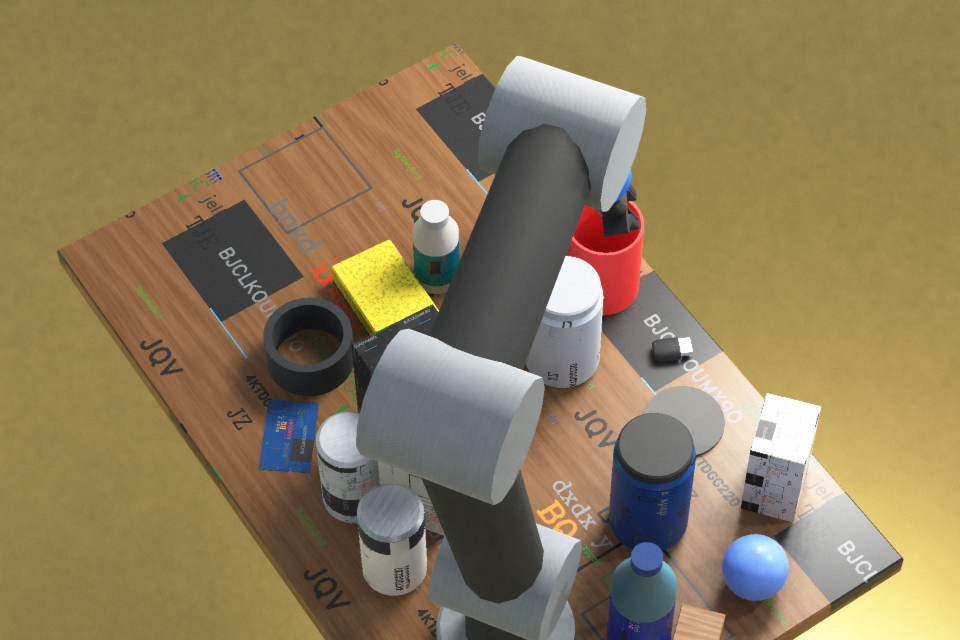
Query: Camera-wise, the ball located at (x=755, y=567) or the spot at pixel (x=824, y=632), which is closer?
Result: The ball located at (x=755, y=567)
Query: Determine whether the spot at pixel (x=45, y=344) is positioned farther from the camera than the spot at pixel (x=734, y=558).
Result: Yes
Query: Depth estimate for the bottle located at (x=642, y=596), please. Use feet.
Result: Roughly 7.6 ft
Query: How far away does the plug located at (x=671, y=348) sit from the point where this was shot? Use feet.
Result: Roughly 8.7 ft
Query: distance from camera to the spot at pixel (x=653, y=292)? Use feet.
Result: Roughly 8.8 ft
